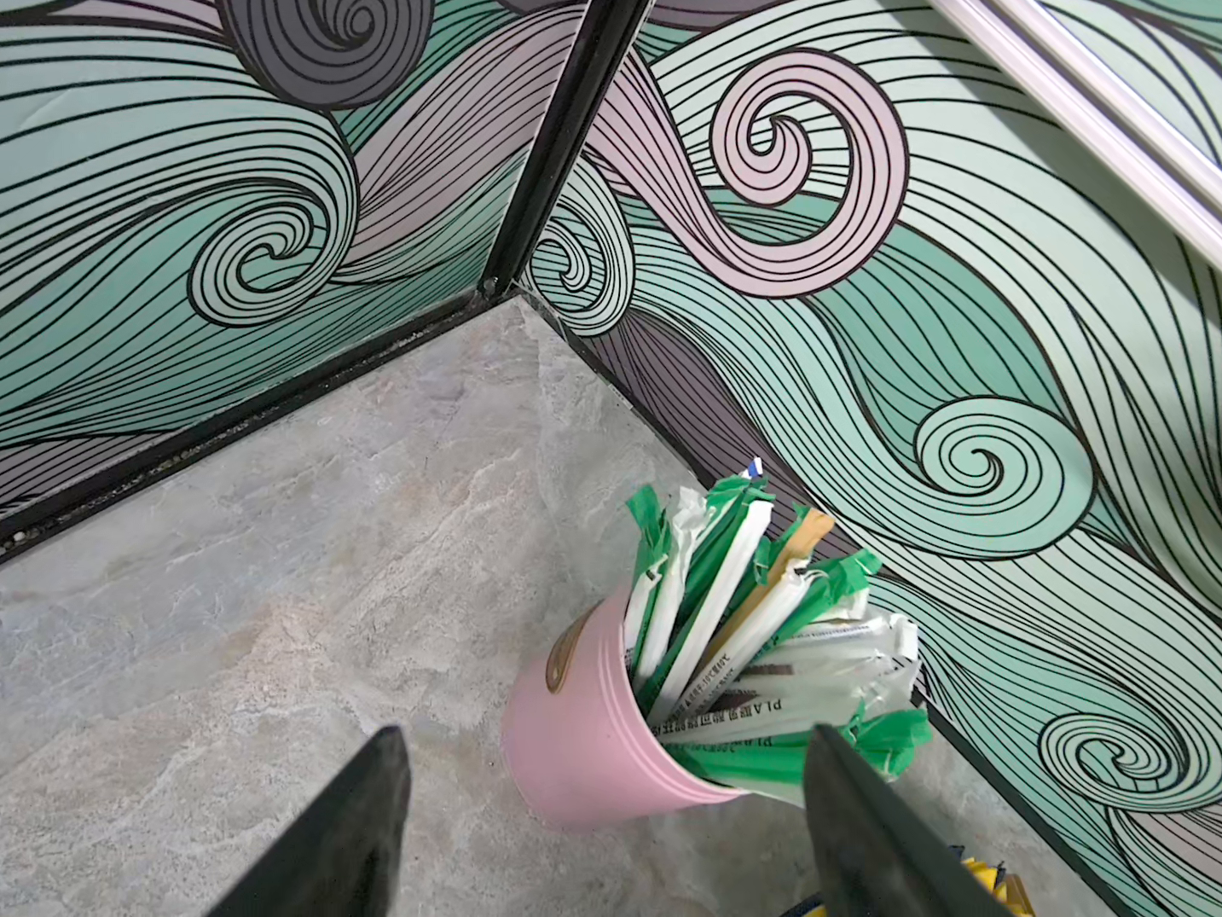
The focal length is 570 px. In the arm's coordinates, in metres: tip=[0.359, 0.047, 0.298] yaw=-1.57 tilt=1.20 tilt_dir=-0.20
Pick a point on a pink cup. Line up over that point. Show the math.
Pink cup: pixel (593, 773)
Where the gripper would land: (342, 874)
Offset right in the image ≈ 0.097 m
Offset up in the image ≈ 0.034 m
Image right, in the arm's axes = (cos(yaw), sin(yaw)) = (cos(-1.57), sin(-1.57)) = (0.001, -1.000)
Image up, in the arm's axes = (-sin(yaw), cos(yaw)) = (1.000, 0.001)
Move = offset right · image right + offset up · image up = 0.097 · (0.001, -1.000) + 0.034 · (1.000, 0.001) = (0.034, -0.097) m
Target = tip + move = (0.359, 0.047) + (0.034, -0.097) = (0.393, -0.050) m
Distance to move = √(0.034² + (-0.097)²) = 0.103 m
Lined up before moving (within 0.02 m)? 0.103 ≥ 0.02, so no
